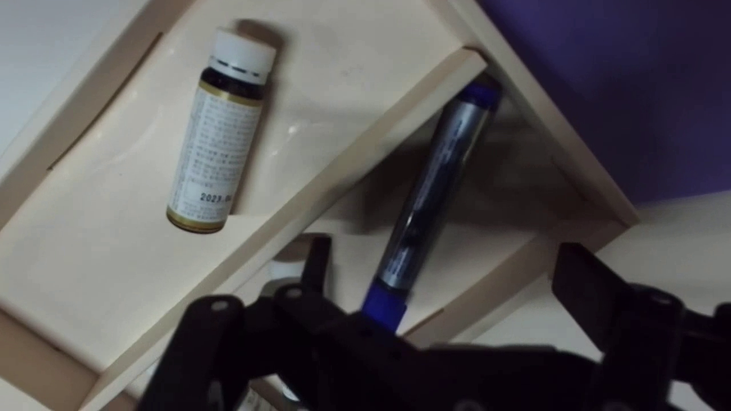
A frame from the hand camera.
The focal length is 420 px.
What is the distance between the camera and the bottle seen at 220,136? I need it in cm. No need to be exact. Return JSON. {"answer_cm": 15}
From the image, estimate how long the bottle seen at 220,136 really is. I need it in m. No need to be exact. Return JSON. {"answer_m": 0.08}
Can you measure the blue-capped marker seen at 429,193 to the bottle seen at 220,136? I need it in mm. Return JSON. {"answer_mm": 83}
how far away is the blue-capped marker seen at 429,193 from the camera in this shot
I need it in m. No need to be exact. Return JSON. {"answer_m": 0.17}
